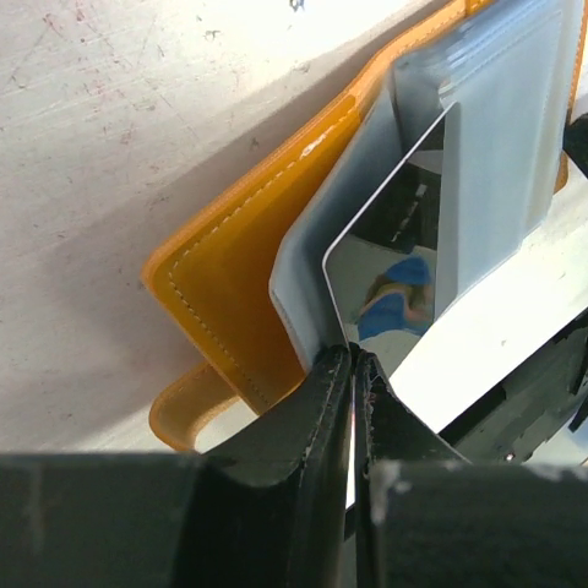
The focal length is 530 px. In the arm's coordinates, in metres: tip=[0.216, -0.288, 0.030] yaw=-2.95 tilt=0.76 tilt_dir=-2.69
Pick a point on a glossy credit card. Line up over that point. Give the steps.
Glossy credit card: at (395, 262)
Spot straight below the gripper: (305, 320)
Error right in the image ≈ 0.016 m
Error up in the image ≈ 0.025 m
Image right, in the arm's axes = (cos(yaw), sin(yaw)) = (cos(-2.95), sin(-2.95)) = (-0.982, -0.190)
Image up, in the arm's axes = (-sin(yaw), cos(yaw)) = (0.190, -0.982)
Move = error right × image right + error up × image up = 0.016 × (-0.982, -0.190) + 0.025 × (0.190, -0.982) = (-0.011, -0.028) m
Target = tip + move = (0.216, -0.288) + (-0.011, -0.028) = (0.205, -0.316) m
Length of the move = √((-0.011)² + (-0.028)²) = 0.030 m
Lined up to begin with (within 0.02 m)? 0.030 ≥ 0.02, so no
